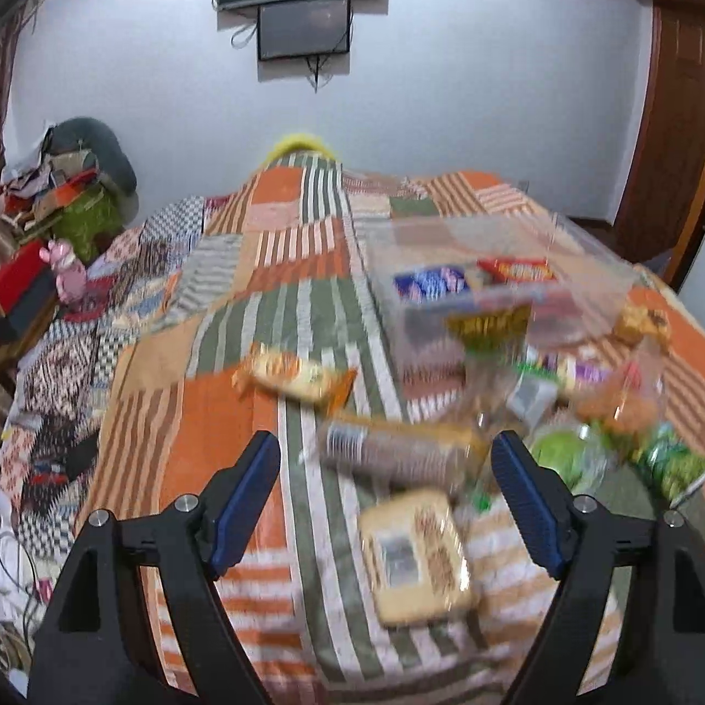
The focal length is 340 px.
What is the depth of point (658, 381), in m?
0.196
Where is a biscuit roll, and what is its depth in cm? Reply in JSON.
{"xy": [398, 448], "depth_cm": 19.3}
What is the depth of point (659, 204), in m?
1.465
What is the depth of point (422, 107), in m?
1.341
